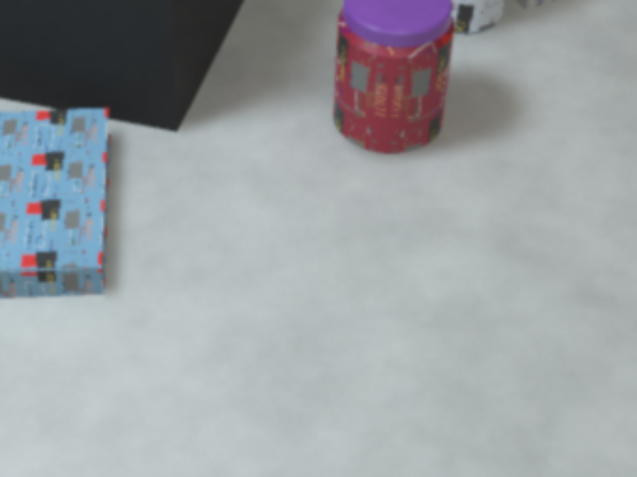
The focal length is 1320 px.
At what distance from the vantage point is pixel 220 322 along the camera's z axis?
2.940ft

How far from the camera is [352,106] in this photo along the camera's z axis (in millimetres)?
999

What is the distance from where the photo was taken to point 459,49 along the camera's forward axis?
112.3 centimetres

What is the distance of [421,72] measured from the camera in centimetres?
96.6

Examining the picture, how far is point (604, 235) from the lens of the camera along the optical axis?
0.97 metres

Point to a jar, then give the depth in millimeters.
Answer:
[393,62], 955 millimeters

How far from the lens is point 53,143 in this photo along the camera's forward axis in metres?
0.98
